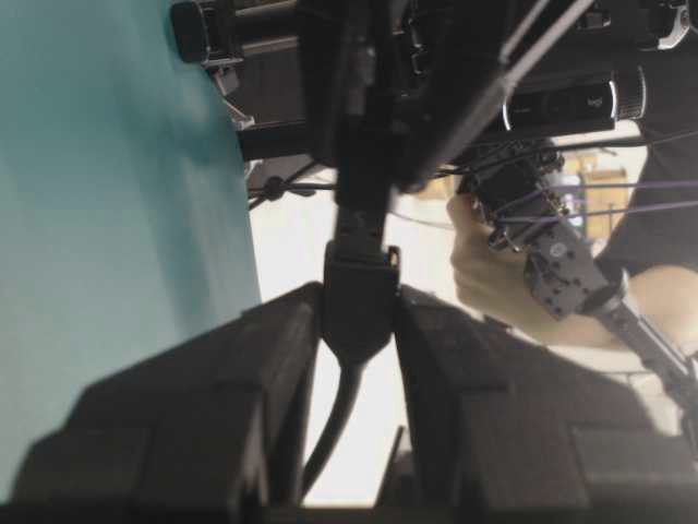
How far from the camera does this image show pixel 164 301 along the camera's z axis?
15.31 inches

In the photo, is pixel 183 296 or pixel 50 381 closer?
pixel 50 381

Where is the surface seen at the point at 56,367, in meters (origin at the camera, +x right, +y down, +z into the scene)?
(-0.122, 0.047, 0.300)

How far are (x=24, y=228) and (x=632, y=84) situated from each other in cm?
33.5

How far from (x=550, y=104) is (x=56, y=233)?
0.924ft

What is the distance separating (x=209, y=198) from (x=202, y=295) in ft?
0.212

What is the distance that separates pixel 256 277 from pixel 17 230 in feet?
0.774

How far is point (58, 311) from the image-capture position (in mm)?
304

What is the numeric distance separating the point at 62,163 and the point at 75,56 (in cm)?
5.5

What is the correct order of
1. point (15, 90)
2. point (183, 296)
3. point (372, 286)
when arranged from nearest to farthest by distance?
1. point (372, 286)
2. point (15, 90)
3. point (183, 296)

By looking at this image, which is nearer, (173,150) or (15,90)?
(15,90)

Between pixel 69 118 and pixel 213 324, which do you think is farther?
pixel 213 324

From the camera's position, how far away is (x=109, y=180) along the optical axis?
1.144 ft

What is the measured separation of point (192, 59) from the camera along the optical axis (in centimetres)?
43.4

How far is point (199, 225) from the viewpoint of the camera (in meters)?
0.434

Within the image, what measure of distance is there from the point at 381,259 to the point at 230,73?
38.7cm

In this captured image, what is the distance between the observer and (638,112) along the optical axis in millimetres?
408

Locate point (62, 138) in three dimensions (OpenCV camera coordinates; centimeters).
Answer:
(-12.5, -5.5, 31.6)

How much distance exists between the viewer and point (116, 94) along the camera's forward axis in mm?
361

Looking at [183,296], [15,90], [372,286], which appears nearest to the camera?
[372,286]

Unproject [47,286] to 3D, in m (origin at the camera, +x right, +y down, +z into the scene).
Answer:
(-0.125, 0.012, 0.299)

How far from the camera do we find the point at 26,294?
11.27 inches

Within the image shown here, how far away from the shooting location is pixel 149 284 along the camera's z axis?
37.7cm
